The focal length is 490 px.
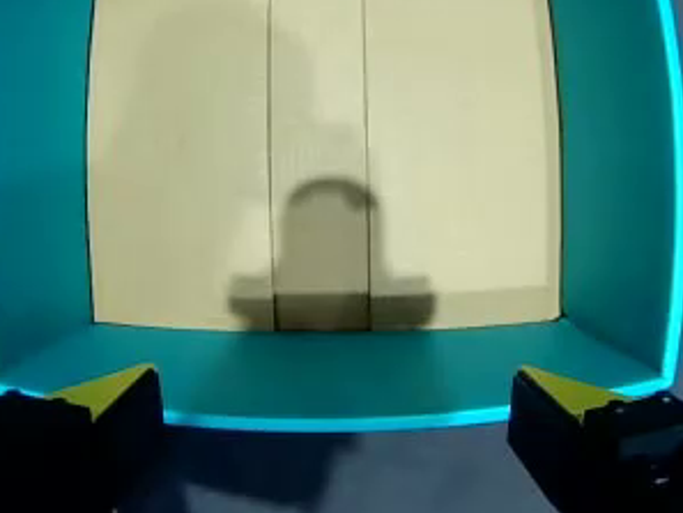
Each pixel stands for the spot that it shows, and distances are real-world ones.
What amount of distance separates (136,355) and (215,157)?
144 mm

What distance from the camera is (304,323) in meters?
0.340

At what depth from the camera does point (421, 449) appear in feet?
1.179

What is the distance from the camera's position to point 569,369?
0.797 feet

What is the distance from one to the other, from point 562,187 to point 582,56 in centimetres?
9.8

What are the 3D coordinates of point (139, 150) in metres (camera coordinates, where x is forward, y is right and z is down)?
(0.326, -0.147, -0.073)

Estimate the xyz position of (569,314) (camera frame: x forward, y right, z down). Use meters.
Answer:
(0.329, 0.165, 0.045)

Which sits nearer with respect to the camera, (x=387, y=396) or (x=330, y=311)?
(x=387, y=396)

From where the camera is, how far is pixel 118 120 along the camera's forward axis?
0.323 meters

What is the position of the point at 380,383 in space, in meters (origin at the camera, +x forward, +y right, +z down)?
(0.247, 0.020, 0.066)

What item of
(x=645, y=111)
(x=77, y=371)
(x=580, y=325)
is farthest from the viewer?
(x=580, y=325)

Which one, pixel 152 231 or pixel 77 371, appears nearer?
pixel 77 371

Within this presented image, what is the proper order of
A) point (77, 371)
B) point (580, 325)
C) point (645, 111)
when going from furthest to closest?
point (580, 325) → point (77, 371) → point (645, 111)

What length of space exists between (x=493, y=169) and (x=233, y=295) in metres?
0.203

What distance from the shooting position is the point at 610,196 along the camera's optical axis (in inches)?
10.36

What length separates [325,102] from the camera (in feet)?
1.053

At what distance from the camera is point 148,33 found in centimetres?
31.2

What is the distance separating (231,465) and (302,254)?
7.27 inches

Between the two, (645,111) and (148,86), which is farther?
(148,86)

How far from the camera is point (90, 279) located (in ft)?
1.113

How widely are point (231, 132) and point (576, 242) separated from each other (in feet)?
0.830

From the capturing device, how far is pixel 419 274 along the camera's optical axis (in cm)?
33.6

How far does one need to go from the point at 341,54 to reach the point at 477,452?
320 mm
